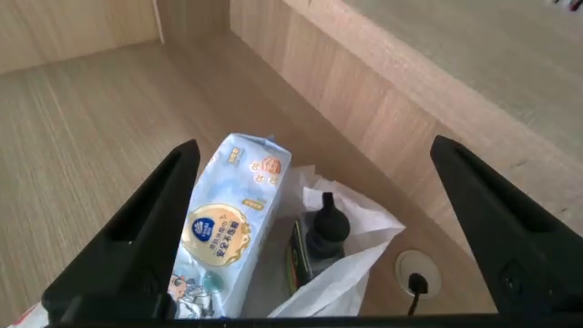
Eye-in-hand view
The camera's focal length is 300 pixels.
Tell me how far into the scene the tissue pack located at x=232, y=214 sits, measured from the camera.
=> Close to 0.265 m.
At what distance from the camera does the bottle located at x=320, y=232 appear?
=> The bottle located at x=320, y=232 sits about 0.236 m away.
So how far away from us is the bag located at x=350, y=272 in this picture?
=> Depth: 0.230 m.
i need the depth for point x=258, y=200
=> Roughly 0.278 m.
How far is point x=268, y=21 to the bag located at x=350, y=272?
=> Best guess: 0.424 m.
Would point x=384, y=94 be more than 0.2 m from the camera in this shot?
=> yes
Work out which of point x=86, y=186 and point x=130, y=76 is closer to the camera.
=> Pretty sure it's point x=86, y=186.
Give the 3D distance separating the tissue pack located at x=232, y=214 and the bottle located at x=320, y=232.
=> ~0.081 m
